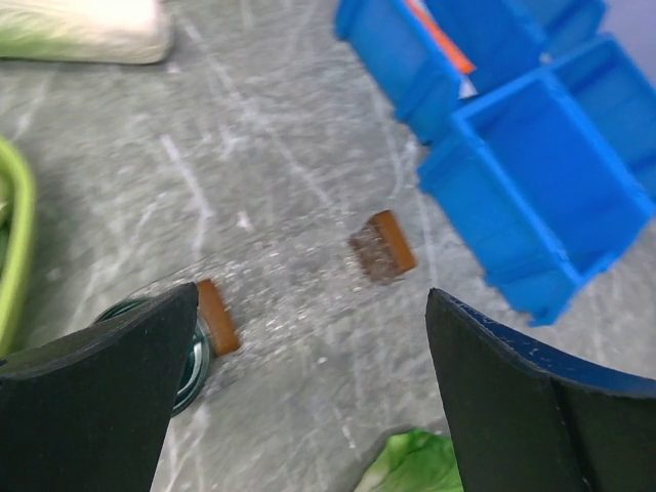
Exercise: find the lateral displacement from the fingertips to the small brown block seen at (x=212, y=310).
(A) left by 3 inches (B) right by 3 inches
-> A
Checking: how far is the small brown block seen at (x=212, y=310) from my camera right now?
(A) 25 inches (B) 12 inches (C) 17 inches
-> B
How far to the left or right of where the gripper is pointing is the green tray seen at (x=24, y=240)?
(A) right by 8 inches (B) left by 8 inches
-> B
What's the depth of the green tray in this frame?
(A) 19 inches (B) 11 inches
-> B
